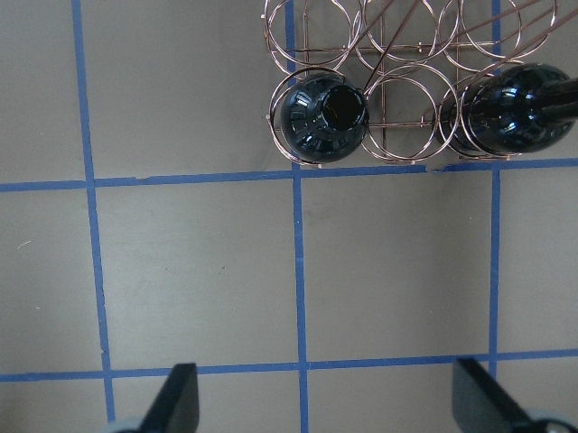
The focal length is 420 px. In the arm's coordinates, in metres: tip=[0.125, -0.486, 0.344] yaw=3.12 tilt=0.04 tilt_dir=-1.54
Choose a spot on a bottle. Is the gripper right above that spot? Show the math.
Bottle: at (323, 110)
Where the gripper would land: (302, 248)
Offset right in the image ~ 0.009 m
Offset up in the image ~ 0.114 m
Image right, in the arm's axes = (cos(yaw), sin(yaw)) = (cos(3.12), sin(3.12)) = (-1.000, 0.022)
Image up, in the arm's axes = (-sin(yaw), cos(yaw)) = (-0.022, -1.000)
Move = offset right * image right + offset up * image up = 0.009 * (-1.000, 0.022) + 0.114 * (-0.022, -1.000) = (-0.012, -0.114) m
Target = tip + move = (0.125, -0.486) + (-0.012, -0.114) = (0.113, -0.600) m
Distance to move = sqrt((-0.012)**2 + (-0.114)**2) = 0.115 m
Lined up (within 0.02 m)? 0.115 >= 0.02, so no
